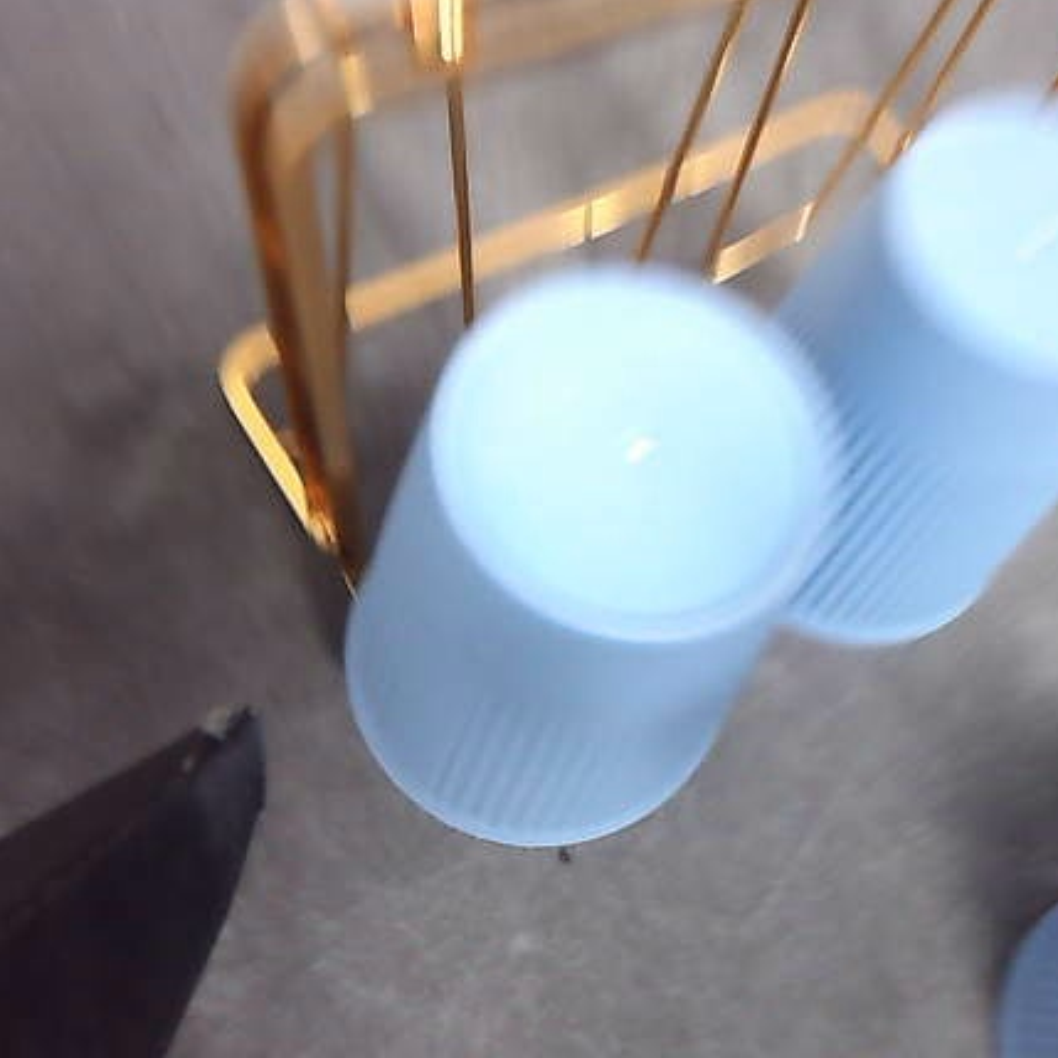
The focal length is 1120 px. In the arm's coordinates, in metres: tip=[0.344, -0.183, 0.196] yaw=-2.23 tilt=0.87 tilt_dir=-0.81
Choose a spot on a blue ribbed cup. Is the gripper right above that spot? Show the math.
Blue ribbed cup: at (1019, 279)
Spot straight below the gripper: (563, 921)
Gap right in the image: about 0.060 m
Gap up in the image: about 0.084 m
Image right, in the arm's axes = (cos(yaw), sin(yaw)) = (cos(-2.23), sin(-2.23)) = (-0.612, -0.790)
Image up, in the arm's axes = (-sin(yaw), cos(yaw)) = (0.790, -0.612)
Move = gap right * image right + gap up * image up = 0.060 * (-0.612, -0.790) + 0.084 * (0.790, -0.612) = (0.030, -0.099) m
Target = tip + move = (0.344, -0.183) + (0.030, -0.099) = (0.374, -0.282) m
Distance to move = sqrt(0.030^2 + (-0.099)^2) = 0.103 m
Lined up (within 0.02 m)? 0.103 >= 0.02, so no
